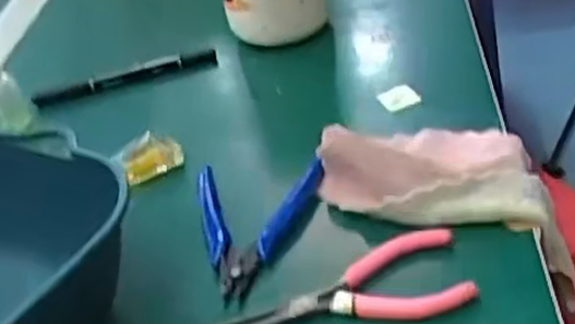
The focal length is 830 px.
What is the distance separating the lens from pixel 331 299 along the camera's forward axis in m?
0.434

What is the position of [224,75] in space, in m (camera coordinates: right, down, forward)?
(-0.050, -0.070, 0.680)

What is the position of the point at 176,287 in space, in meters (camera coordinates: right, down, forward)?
(-0.058, 0.067, 0.472)

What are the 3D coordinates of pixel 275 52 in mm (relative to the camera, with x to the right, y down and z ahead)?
(-9, -90, 690)

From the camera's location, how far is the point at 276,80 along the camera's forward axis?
0.686 metres

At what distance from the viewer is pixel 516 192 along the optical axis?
18.83 inches

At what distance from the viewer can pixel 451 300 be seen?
41.9cm

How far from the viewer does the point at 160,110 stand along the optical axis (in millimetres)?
648

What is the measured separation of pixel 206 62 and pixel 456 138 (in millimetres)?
252

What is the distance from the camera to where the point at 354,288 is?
17.24 inches

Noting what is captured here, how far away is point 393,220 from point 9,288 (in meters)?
0.214

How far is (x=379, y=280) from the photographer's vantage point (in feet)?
1.439

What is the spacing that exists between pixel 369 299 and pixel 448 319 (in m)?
0.041

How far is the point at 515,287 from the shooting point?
421 millimetres

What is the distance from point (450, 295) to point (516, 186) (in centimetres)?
9.6

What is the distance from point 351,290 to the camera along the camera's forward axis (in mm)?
435
